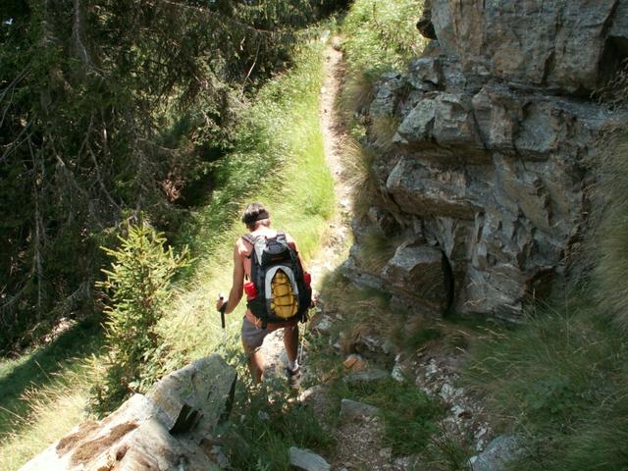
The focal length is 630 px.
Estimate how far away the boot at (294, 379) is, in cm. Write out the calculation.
Endpoints: (293, 367), (293, 389)
Physical size ≈ 18.1 cm
Size in the image = 389 − 367 = 22 px
Distance from the camera = focal length × physical size ÷ size in the image = 630 × 18.1 ÷ 22 = 518.3 cm
